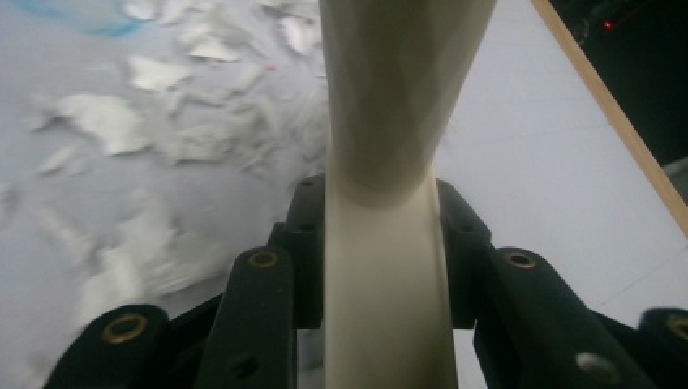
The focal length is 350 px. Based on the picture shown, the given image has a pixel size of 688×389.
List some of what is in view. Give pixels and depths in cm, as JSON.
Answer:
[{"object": "cream brush handle", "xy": [388, 268], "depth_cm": 8.0}]

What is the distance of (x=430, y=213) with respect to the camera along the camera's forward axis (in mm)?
90

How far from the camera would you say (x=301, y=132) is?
0.173 metres

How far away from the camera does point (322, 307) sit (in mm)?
78

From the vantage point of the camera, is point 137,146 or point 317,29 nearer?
point 137,146

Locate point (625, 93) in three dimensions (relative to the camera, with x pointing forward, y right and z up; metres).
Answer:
(1.395, 1.125, 0.403)

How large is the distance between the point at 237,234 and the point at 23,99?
92 mm

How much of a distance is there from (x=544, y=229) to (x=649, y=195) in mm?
155

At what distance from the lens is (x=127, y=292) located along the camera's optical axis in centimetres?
11.7

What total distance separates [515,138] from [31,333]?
10.67 inches

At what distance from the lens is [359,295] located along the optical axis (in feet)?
0.249

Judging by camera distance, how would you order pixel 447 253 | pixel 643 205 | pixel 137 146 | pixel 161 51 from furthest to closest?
1. pixel 643 205
2. pixel 161 51
3. pixel 137 146
4. pixel 447 253

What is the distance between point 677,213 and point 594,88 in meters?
0.150

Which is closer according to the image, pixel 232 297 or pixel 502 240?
pixel 232 297

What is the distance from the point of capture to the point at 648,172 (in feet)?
1.148

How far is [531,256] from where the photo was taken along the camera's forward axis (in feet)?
0.238

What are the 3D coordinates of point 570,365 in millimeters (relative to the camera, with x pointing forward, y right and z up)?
(48, 31, -23)

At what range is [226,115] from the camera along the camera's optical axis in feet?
0.522
